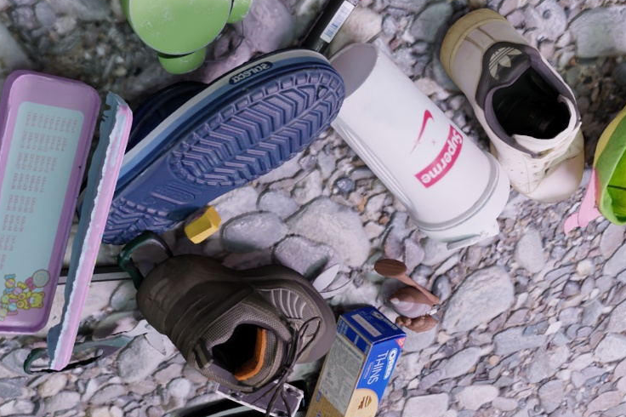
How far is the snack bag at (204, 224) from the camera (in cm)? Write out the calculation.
Edge pixels: (186, 236), (218, 213)
Real size parallel to the image plane ≈ 3.5 cm
Size in pixels = √((218 − 186)² + (236 − 213)²) = 39 px
Focal length ≈ 780 px
Distance = focal length × real size / size in pixels = 780 × 3.5 / 39 = 70.0 cm
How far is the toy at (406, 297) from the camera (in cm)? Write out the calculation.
Edge pixels: (394, 259), (423, 331)
Real size parallel to the image plane ≈ 8.3 cm
Size in pixels = √((423 − 394)² + (331 − 259)²) = 78 px
Distance = focal length × real size / size in pixels = 780 × 8.3 / 78 = 83.0 cm
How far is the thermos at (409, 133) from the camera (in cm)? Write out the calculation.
Edge pixels: (330, 60), (496, 218)
Real size parallel to the image plane ≈ 20.6 cm
Size in pixels = √((496 − 330)² + (218 − 60)²) = 229 px
Distance = focal length × real size / size in pixels = 780 × 20.6 / 229 = 70.2 cm
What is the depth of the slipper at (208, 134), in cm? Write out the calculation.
Edge pixels: (105, 224), (344, 85)
Real size parallel to the image plane ≈ 22.2 cm
Size in pixels = √((344 − 105)² + (224 − 85)²) = 276 px
Distance = focal length × real size / size in pixels = 780 × 22.2 / 276 = 62.7 cm
